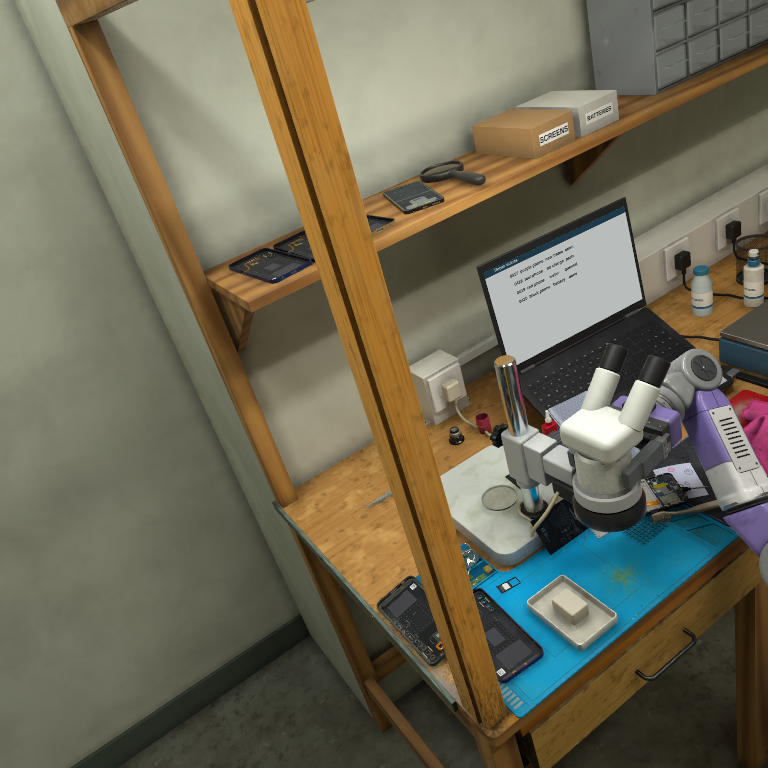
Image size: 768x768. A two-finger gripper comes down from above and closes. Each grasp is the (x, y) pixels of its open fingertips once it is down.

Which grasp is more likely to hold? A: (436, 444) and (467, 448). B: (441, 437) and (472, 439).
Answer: B

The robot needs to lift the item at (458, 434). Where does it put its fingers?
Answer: [[443, 438], [469, 438]]

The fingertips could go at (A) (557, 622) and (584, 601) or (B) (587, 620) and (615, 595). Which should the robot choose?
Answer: A

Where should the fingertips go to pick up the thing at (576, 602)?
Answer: [[548, 596], [593, 630]]

